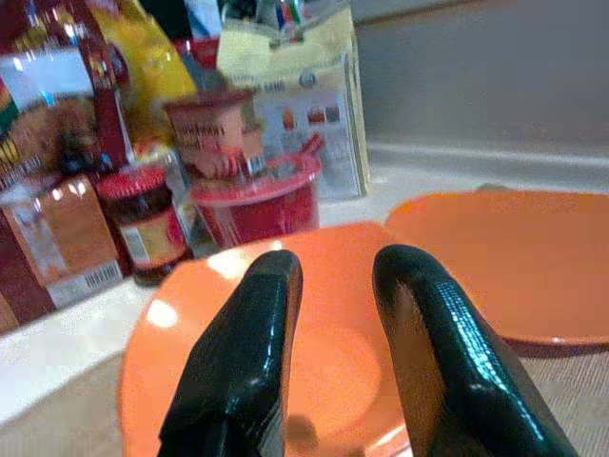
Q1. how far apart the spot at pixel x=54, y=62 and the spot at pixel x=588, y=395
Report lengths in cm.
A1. I get 43.4 centimeters.

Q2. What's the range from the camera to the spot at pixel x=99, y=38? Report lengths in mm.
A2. 344 millimeters or so.

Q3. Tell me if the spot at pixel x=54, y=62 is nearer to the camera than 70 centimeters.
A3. Yep.

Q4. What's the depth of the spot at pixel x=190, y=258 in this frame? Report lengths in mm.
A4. Its depth is about 387 millimeters.

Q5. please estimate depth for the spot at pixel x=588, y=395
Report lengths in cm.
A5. 19.8 centimeters or so.

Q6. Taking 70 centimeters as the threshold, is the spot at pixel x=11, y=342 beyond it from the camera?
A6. Nope.

